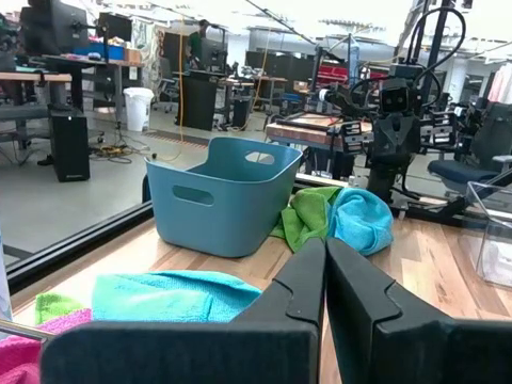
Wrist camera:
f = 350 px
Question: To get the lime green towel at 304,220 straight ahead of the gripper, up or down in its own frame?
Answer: The gripper should go down.

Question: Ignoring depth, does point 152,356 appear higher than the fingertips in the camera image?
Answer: No.

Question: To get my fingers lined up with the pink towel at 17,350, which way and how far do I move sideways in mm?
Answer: Probably 183 millimetres left.

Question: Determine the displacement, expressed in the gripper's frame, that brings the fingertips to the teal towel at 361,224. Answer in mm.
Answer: It's 90 millimetres right, 172 millimetres down and 395 millimetres forward.

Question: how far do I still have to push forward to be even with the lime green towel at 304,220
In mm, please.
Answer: Around 406 millimetres forward.

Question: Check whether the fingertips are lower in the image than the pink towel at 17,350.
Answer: No.

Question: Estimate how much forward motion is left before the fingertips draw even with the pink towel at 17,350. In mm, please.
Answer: Something like 69 millimetres.

